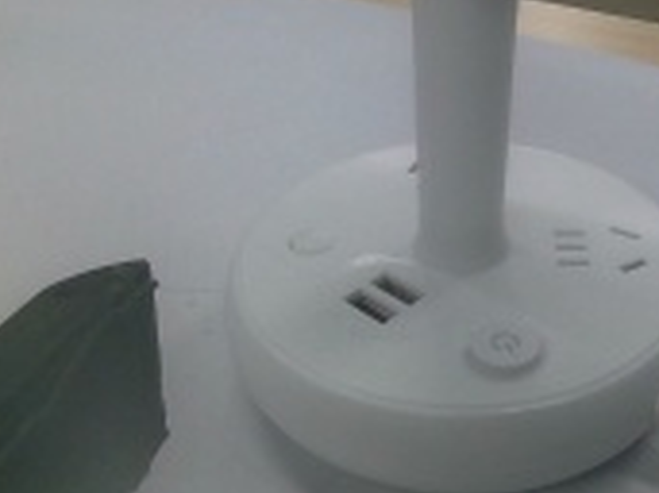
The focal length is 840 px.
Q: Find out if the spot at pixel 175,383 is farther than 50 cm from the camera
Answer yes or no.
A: No
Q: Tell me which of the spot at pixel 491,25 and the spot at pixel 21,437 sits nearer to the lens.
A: The spot at pixel 21,437
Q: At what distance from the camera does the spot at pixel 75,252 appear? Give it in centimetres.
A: 27.4 cm
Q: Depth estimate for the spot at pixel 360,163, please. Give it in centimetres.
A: 24.6 cm
